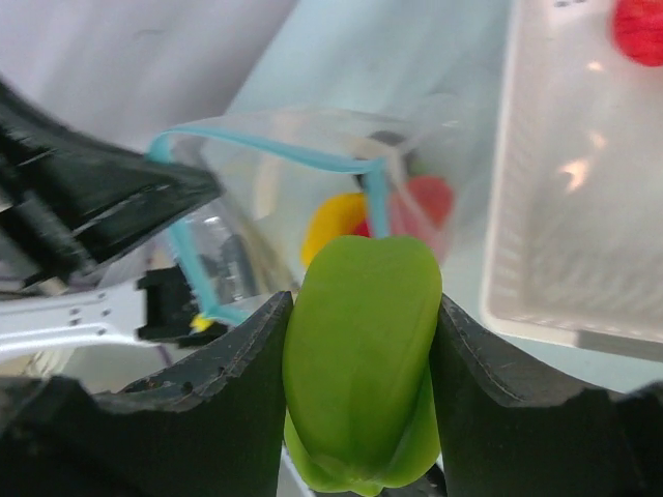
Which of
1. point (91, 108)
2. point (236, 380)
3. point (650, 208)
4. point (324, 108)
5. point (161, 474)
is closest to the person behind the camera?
point (161, 474)

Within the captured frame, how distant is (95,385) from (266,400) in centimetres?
74.3

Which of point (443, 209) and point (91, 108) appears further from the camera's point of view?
point (91, 108)

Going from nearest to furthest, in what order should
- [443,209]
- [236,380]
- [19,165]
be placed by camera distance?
[236,380] < [19,165] < [443,209]

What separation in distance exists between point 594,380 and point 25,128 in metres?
0.40

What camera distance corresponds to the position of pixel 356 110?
0.51 meters

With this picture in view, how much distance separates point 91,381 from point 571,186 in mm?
742

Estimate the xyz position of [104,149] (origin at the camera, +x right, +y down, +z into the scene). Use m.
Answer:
(-0.118, -0.051, 0.239)

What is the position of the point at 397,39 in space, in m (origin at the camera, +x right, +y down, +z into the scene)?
(0.073, -0.230, 0.487)

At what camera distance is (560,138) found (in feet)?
1.21

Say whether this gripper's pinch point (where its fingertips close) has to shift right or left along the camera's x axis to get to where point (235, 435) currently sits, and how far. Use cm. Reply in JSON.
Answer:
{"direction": "left", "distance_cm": 2.7}

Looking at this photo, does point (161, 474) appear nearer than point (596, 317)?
Yes

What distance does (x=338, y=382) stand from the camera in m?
0.11

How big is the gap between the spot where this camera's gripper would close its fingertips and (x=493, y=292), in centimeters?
19.2

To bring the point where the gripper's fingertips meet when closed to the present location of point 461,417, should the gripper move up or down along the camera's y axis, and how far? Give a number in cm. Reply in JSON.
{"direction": "down", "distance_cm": 1.9}

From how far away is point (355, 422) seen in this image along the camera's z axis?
10.6 cm

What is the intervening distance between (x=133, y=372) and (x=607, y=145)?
668 mm

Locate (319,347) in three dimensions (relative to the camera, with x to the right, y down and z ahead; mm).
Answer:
(-3, 25, 115)

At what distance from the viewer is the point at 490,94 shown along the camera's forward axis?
0.41 m

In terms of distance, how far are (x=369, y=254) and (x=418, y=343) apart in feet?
0.10

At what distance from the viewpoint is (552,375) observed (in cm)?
7.7

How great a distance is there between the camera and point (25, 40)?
50.3 centimetres

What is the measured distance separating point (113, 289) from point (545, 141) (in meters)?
0.42

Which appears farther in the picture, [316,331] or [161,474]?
[316,331]

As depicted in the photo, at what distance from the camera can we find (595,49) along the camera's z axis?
363 millimetres

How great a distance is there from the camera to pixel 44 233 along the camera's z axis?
9.01 inches

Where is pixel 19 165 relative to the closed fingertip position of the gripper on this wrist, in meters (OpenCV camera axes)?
(-0.158, -0.057, 0.072)
